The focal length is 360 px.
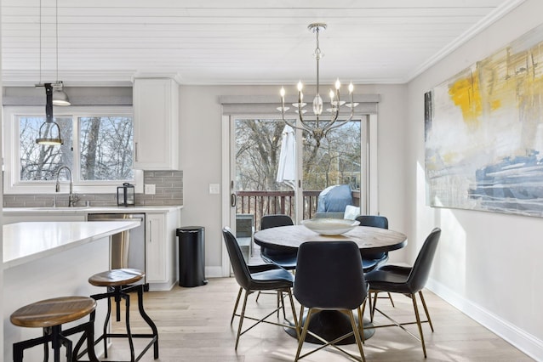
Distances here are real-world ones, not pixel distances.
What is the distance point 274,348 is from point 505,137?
215 centimetres

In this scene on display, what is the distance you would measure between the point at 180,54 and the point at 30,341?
272 cm

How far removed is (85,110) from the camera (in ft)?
14.1

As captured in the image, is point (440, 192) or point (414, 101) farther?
point (414, 101)

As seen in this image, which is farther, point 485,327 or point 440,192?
point 440,192

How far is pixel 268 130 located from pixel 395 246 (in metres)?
2.45

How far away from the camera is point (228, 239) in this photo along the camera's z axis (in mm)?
2425

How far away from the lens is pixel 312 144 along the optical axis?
4.43 metres

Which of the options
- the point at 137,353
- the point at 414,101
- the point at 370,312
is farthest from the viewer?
the point at 414,101

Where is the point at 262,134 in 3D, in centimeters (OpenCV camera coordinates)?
(-11, -56, 442)

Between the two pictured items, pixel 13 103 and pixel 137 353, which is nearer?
pixel 137 353

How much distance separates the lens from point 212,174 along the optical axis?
14.2ft

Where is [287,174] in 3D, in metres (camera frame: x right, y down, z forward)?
(0.19, -0.08, 4.41)

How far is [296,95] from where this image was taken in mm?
4302

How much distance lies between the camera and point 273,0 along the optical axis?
2.45m

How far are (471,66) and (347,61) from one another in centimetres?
115

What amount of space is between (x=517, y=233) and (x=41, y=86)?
11.0 ft

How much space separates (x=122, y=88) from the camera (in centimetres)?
429

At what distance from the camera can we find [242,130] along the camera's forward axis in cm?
440

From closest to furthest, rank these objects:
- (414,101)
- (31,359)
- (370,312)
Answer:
1. (31,359)
2. (370,312)
3. (414,101)

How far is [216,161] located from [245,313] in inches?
74.7

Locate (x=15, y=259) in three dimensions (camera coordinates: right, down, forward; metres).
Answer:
(-0.97, 0.30, 1.38)

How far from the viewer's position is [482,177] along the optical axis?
2.79 m
